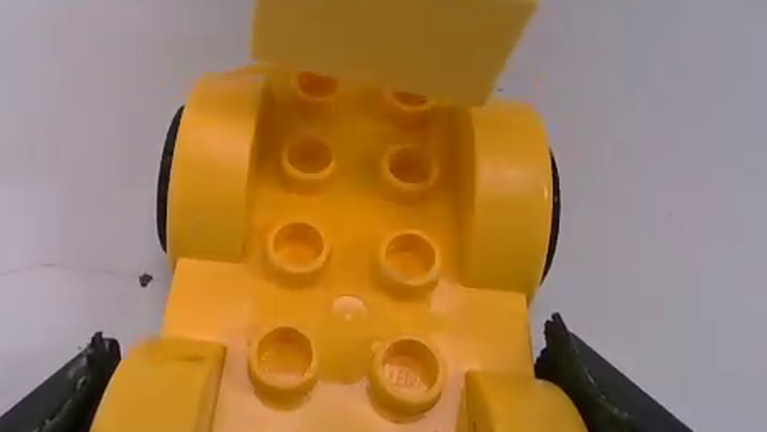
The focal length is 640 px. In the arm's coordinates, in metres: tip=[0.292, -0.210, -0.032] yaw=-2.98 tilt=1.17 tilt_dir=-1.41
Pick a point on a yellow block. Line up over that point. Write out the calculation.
Yellow block: pixel (394, 9)
Where the gripper would land: (314, 375)
Offset right in the picture: about 0.010 m
Offset up in the picture: about 0.025 m
Picture right, in the arm's axes = (cos(yaw), sin(yaw)) = (cos(-2.98), sin(-2.98)) = (-0.987, -0.161)
Picture up, in the arm's axes = (-sin(yaw), cos(yaw)) = (0.161, -0.987)
Move = offset right * picture right + offset up * picture up = 0.010 * (-0.987, -0.161) + 0.025 * (0.161, -0.987) = (-0.006, -0.026) m
Goal = tip + move = (0.292, -0.210) + (-0.006, -0.026) = (0.286, -0.236) m
Length of the move = sqrt((-0.006)^2 + (-0.026)^2) = 0.027 m
Lined up to begin with (within 0.02 m)? 0.027 >= 0.02, so no
